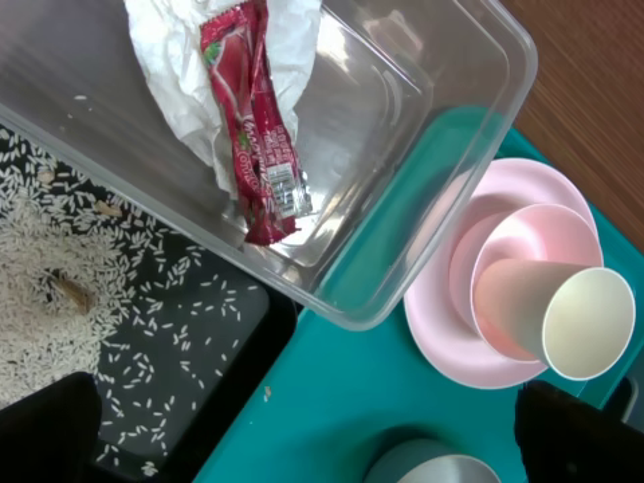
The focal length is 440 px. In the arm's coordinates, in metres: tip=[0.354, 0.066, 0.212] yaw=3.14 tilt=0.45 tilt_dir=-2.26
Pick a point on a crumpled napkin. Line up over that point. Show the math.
Crumpled napkin: pixel (169, 54)
Going straight down, the gripper lands at: (218, 256)
Error right in the picture: about -0.029 m
Error up in the picture: about 0.121 m
Picture right, in the arm's axes = (cos(yaw), sin(yaw)) = (cos(3.14), sin(3.14)) = (-1.000, 0.002)
Picture up, in the arm's axes = (-sin(yaw), cos(yaw)) = (-0.002, -1.000)
Move = error right * picture right + error up * picture up = -0.029 * (-1.000, 0.002) + 0.121 * (-0.002, -1.000) = (0.029, -0.121) m
New position = tip + move = (0.354, 0.066) + (0.029, -0.121) = (0.383, -0.055) m
Distance to move = sqrt(0.029^2 + (-0.121)^2) = 0.124 m
Already lined up (within 0.02 m)? 0.124 >= 0.02, so no
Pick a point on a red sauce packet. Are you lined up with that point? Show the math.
Red sauce packet: pixel (255, 134)
Going straight down, the gripper lands at: (218, 256)
Error right in the picture: about 0.018 m
Error up in the picture: about 0.077 m
Picture right, in the arm's axes = (cos(yaw), sin(yaw)) = (cos(3.14), sin(3.14)) = (-1.000, 0.002)
Picture up, in the arm's axes = (-sin(yaw), cos(yaw)) = (-0.002, -1.000)
Move = error right * picture right + error up * picture up = 0.018 * (-1.000, 0.002) + 0.077 * (-0.002, -1.000) = (-0.018, -0.077) m
New position = tip + move = (0.354, 0.066) + (-0.018, -0.077) = (0.336, -0.011) m
Distance to move = sqrt((-0.018)^2 + (-0.077)^2) = 0.079 m
Lined up (within 0.02 m)? 0.079 >= 0.02, so no
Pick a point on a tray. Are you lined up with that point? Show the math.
Tray: pixel (269, 393)
Going straight down, the gripper lands at: (218, 256)
Error right in the picture: about 0.034 m
Error up in the picture: about -0.104 m
Picture right, in the arm's axes = (cos(yaw), sin(yaw)) = (cos(3.14), sin(3.14)) = (-1.000, 0.002)
Picture up, in the arm's axes = (-sin(yaw), cos(yaw)) = (-0.002, -1.000)
Move = error right * picture right + error up * picture up = 0.034 * (-1.000, 0.002) + (-0.104) * (-0.002, -1.000) = (-0.034, 0.104) m
New position = tip + move = (0.354, 0.066) + (-0.034, 0.104) = (0.320, 0.170) m
Distance to move = sqrt((-0.034)^2 + 0.104^2) = 0.109 m
Lined up (within 0.02 m)? 0.109 >= 0.02, so no
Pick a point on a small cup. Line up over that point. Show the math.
Small cup: pixel (588, 322)
Going straight down, the gripper lands at: (218, 256)
Error right in the picture: about 0.239 m
Error up in the picture: about -0.042 m
Picture right, in the arm's axes = (cos(yaw), sin(yaw)) = (cos(3.14), sin(3.14)) = (-1.000, 0.002)
Picture up, in the arm's axes = (-sin(yaw), cos(yaw)) = (-0.002, -1.000)
Move = error right * picture right + error up * picture up = 0.239 * (-1.000, 0.002) + (-0.042) * (-0.002, -1.000) = (-0.239, 0.042) m
New position = tip + move = (0.354, 0.066) + (-0.239, 0.042) = (0.115, 0.108) m
Distance to move = sqrt((-0.239)^2 + 0.042^2) = 0.243 m
Already lined up (within 0.02 m)? 0.243 >= 0.02, so no
